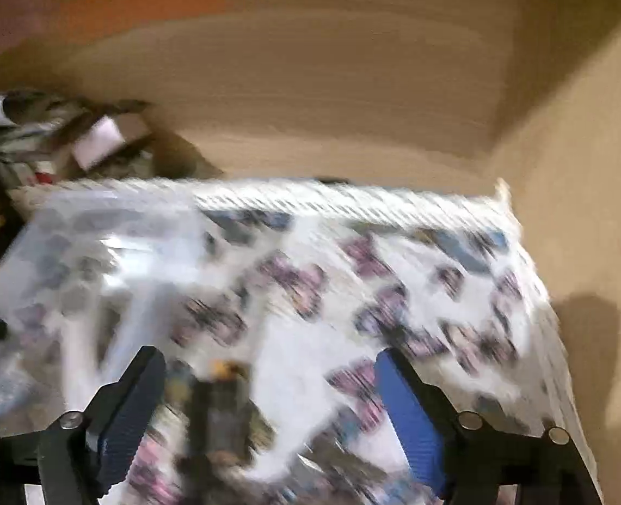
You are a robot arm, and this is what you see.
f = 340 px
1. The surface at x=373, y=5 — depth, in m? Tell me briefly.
Maybe 0.27 metres.
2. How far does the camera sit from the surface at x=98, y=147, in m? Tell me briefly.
Around 0.31 metres.
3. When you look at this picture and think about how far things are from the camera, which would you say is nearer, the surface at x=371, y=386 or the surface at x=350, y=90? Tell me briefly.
It's the surface at x=371, y=386.
